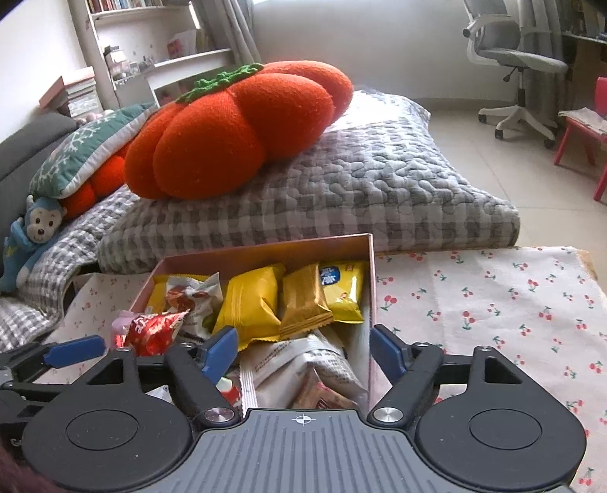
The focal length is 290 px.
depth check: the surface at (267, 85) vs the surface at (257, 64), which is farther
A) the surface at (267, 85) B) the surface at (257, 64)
B) the surface at (257, 64)
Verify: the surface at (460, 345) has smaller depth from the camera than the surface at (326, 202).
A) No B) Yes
B) Yes
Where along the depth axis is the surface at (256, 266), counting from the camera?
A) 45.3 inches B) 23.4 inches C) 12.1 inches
C) 12.1 inches
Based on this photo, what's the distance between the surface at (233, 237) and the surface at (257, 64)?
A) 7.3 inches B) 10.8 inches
B) 10.8 inches
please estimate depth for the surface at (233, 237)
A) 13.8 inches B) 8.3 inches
A) 13.8 inches
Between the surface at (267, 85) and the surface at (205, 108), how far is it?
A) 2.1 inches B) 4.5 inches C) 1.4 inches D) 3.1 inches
D) 3.1 inches
